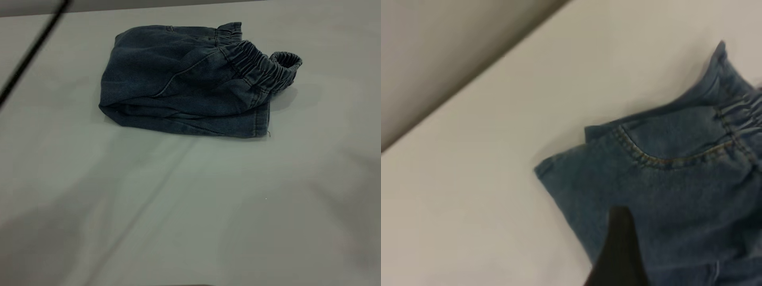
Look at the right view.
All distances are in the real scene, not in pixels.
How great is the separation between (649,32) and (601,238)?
0.249 m

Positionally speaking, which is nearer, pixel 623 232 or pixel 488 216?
pixel 623 232

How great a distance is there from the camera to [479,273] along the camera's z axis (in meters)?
0.416

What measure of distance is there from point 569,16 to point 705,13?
16.2 centimetres

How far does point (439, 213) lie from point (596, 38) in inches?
11.15

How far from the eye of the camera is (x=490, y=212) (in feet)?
1.401

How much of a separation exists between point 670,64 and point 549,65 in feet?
0.476

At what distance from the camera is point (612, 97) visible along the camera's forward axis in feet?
1.423

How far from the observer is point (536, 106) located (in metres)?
0.445

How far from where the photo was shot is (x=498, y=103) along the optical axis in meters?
0.461

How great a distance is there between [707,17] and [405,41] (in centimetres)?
33.9

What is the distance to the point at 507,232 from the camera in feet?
1.373

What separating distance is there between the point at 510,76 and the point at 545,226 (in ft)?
0.630

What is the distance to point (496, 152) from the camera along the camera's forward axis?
0.441 m

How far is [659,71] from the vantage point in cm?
43.0

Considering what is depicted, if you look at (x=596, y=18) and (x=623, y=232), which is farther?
(x=596, y=18)

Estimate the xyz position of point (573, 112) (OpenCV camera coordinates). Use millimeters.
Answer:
(-2, -41, 437)

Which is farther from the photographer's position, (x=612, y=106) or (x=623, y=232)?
(x=612, y=106)

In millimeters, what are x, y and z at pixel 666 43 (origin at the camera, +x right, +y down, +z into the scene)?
(108, -124, 435)

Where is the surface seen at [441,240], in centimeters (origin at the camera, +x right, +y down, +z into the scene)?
(-15.7, 11.0, 43.3)

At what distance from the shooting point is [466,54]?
0.474 meters
